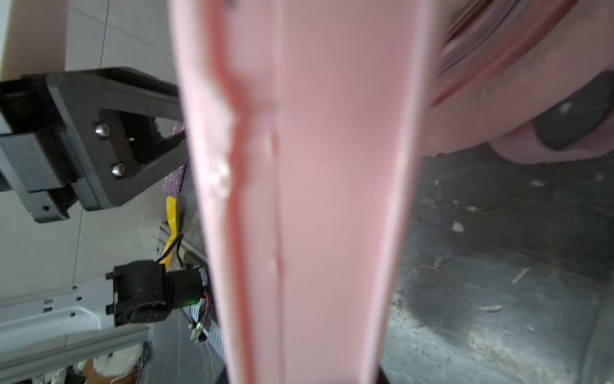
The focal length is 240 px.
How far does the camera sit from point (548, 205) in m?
0.159

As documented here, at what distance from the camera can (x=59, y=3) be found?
0.120m

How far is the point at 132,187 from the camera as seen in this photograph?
0.465 ft

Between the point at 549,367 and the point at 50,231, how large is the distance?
0.911 m

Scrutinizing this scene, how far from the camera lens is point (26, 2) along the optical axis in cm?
10.6

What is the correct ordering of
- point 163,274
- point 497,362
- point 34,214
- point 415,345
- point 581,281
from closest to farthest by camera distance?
point 34,214 < point 581,281 < point 497,362 < point 415,345 < point 163,274

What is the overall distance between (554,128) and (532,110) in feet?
0.113

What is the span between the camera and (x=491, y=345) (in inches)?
6.84

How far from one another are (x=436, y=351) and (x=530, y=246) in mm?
104

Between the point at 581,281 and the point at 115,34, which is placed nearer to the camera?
the point at 581,281

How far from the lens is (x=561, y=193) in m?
0.155

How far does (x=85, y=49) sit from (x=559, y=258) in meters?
0.854

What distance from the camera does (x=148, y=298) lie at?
370 millimetres

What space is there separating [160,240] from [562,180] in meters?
0.835

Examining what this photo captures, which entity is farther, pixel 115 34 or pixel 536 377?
pixel 115 34

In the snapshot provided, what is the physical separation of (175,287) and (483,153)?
477 mm

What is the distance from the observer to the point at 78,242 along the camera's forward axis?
641 millimetres

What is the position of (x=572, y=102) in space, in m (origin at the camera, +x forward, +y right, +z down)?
(0.154, 0.171, -0.054)

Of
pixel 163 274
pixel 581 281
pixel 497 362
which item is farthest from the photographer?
pixel 163 274

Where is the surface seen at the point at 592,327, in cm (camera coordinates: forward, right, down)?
(14.3, 16.8, 7.4)

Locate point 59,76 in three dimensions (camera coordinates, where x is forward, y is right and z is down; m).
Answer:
(0.107, -0.112, -0.049)

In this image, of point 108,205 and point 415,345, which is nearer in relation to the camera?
point 108,205

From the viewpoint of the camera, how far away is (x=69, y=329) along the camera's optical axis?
32.2cm
